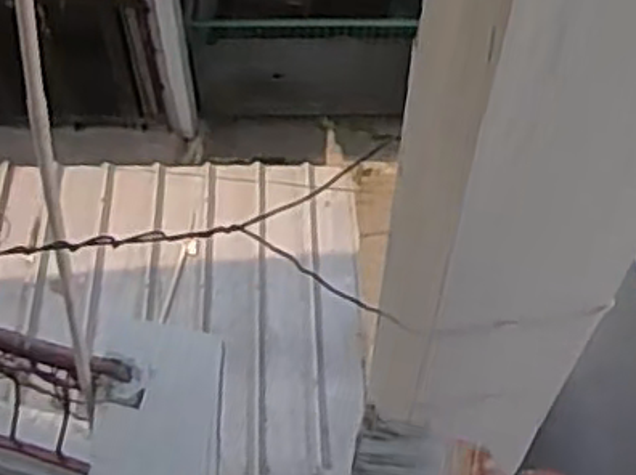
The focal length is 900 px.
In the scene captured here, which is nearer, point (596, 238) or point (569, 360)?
point (596, 238)

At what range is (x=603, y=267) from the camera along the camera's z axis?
2.031ft

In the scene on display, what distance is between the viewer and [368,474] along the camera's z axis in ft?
1.566

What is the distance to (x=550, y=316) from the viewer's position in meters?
0.663

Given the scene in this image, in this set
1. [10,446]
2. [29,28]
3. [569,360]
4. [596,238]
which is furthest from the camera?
[10,446]

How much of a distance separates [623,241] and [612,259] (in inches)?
0.75

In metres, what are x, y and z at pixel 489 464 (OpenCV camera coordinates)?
(0.094, 0.125, 0.483)

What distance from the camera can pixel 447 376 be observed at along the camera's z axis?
0.709 m

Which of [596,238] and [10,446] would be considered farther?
[10,446]

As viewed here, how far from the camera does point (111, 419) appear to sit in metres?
1.692

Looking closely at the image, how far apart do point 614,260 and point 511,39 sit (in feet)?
0.771

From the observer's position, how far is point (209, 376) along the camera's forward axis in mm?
1751

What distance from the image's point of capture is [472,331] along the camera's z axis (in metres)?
0.677

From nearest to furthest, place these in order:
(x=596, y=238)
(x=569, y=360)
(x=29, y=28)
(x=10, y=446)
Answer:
(x=596, y=238) → (x=569, y=360) → (x=29, y=28) → (x=10, y=446)

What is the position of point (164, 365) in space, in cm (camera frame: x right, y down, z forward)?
(-29.4, 24.7, 174.7)

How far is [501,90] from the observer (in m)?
0.468

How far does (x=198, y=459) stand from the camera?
1.721 metres

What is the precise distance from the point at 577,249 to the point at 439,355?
15.0cm

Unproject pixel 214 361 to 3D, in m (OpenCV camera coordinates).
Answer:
(-0.201, 0.243, 1.762)

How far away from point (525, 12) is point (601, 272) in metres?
0.257

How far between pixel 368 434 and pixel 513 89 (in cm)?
20.0

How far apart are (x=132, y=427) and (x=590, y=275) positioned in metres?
1.245

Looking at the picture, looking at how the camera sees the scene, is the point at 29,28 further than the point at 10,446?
No
